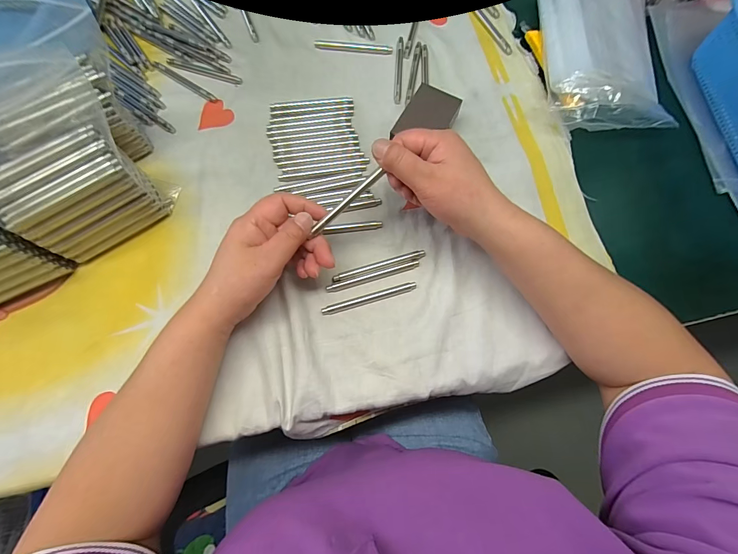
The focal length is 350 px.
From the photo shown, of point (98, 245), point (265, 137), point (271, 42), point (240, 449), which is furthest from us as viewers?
point (240, 449)

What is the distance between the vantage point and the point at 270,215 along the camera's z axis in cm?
28.6

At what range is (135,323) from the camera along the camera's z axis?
32.7 cm

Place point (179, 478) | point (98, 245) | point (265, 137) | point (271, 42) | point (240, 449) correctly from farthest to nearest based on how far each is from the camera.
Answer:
point (240, 449) → point (271, 42) → point (265, 137) → point (98, 245) → point (179, 478)

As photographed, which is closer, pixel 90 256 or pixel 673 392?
pixel 673 392

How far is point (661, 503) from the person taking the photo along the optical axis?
0.197 metres

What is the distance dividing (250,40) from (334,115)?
0.501 ft

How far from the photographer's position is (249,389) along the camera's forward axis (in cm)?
31.2

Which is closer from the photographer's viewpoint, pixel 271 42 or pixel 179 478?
pixel 179 478

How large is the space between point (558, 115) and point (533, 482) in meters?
0.376

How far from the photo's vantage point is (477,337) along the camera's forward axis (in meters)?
0.331

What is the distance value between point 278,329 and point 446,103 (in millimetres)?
288

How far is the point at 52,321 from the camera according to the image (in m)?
0.329

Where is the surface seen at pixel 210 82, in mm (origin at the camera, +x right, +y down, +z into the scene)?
(-185, -227, 407)

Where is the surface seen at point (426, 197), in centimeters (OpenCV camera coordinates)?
(4.6, -6.4, 28.0)

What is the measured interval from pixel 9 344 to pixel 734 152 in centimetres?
76.8

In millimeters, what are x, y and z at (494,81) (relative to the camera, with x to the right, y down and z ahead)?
(151, -234, 417)

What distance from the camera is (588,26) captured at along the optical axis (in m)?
0.391

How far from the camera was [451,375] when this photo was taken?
12.52 inches

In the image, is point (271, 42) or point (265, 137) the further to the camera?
point (271, 42)

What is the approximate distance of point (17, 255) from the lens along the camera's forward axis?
0.287m

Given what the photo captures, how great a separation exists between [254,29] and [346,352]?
0.408 meters

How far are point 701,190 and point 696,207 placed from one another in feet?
0.075
